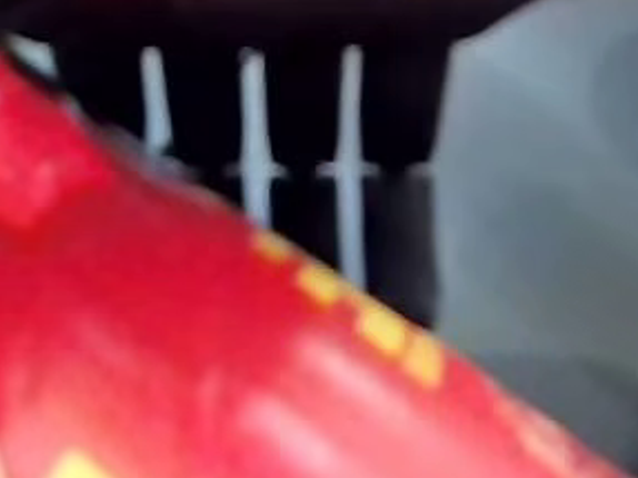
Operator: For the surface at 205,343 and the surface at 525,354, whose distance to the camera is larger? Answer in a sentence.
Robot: It would be the surface at 525,354.
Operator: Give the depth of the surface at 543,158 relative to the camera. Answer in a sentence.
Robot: It's about 259mm away.
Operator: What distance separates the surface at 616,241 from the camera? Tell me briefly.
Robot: Looks like 251mm.
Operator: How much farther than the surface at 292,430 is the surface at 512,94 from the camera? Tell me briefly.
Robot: Roughly 191mm.
